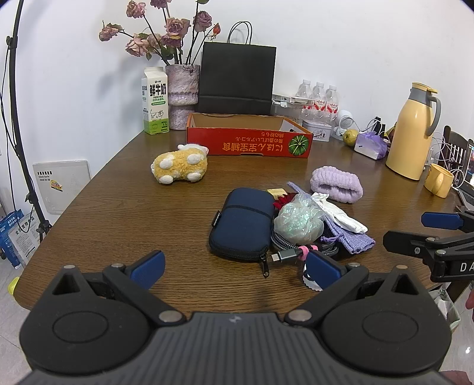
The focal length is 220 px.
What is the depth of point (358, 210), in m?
0.371
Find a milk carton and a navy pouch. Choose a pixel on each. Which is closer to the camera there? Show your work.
Milk carton: pixel (153, 83), depth ≈ 61.5 cm
Navy pouch: pixel (240, 232), depth ≈ 26.0 cm
Comparison: 26.0 < 61.5
Closer to the camera: navy pouch
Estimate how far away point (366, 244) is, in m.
0.259
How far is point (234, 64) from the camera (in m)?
0.658
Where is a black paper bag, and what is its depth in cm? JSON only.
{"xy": [236, 82], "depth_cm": 68.9}
